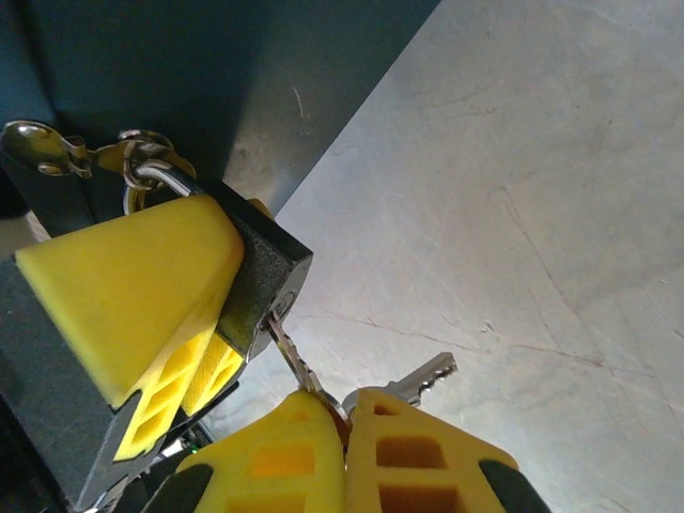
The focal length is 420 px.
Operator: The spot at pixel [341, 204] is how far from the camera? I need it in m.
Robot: Somewhere near 0.194 m.
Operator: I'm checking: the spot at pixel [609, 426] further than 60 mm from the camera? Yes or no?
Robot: yes
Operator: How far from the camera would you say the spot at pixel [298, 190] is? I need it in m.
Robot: The spot at pixel [298, 190] sits about 0.218 m away.
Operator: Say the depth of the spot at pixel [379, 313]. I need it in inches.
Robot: It's 7.5 in away.
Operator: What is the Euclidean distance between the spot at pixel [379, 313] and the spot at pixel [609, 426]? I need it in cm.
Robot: That's roughly 9.5 cm.
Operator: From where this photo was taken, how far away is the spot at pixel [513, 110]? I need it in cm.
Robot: The depth is 12.1 cm.
